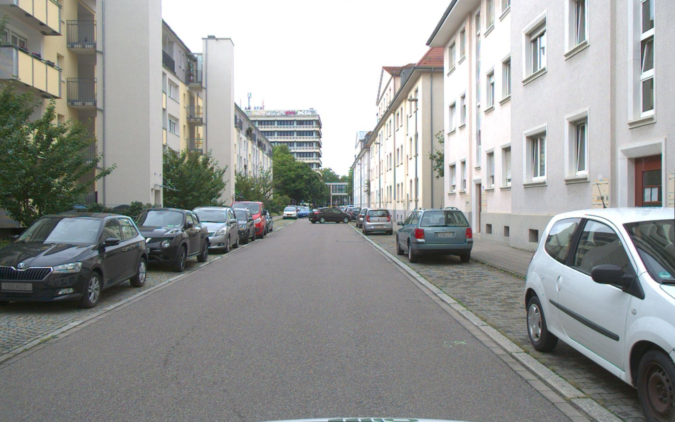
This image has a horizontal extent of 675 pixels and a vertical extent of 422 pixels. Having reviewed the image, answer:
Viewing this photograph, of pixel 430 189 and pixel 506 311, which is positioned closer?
pixel 506 311

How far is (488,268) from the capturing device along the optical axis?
1392 cm

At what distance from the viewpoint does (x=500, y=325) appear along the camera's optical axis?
24.2ft

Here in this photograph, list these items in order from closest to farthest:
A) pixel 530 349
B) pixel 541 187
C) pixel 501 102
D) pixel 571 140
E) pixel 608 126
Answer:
pixel 530 349
pixel 608 126
pixel 571 140
pixel 541 187
pixel 501 102

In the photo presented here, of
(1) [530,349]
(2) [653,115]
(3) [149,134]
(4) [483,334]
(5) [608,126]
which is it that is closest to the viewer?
(1) [530,349]

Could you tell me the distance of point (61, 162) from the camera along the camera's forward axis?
64.0 ft

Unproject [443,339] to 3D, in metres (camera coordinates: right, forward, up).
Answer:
(1.20, 6.73, -1.49)

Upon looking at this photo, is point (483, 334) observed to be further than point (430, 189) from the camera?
No

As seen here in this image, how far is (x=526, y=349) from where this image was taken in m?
6.20

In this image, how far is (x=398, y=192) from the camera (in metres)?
52.3

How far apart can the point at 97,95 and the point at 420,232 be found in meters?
20.1

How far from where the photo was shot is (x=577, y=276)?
5288 mm

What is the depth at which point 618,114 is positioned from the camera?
12.5 m

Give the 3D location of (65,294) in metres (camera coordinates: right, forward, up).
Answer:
(-4.35, 8.91, -1.30)

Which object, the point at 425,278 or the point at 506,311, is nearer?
the point at 506,311

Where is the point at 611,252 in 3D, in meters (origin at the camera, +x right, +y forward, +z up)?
(2.57, 5.44, -0.41)

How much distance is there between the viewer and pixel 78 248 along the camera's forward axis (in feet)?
31.1

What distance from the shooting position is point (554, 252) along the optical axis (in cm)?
606

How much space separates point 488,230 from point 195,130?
3923cm

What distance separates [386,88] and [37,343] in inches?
2099

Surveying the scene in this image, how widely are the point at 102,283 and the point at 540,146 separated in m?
13.0

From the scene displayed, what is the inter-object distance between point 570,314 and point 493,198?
1785 cm

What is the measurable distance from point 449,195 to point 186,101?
3081cm
